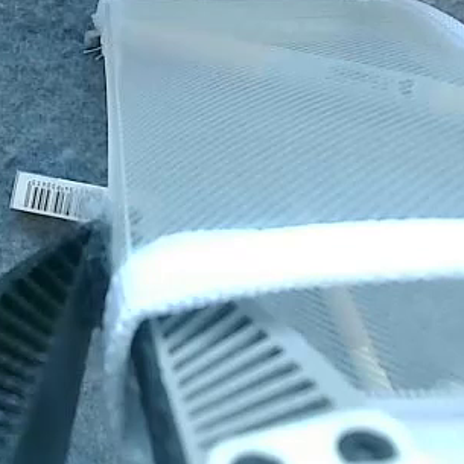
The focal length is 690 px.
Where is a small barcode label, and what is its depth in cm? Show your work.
Location: (40, 195)
Endpoints: (54, 217), (61, 179)
Size in pixels = sqrt((61 - 54)^2 + (217 - 179)^2) = 39 px
Real size: about 1.5 cm
Depth = focal length * real size / size in pixels = 690 * 1.5 / 39 = 26.5 cm
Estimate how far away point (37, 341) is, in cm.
10.0
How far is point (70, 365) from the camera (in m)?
0.107
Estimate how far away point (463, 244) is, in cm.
10.4
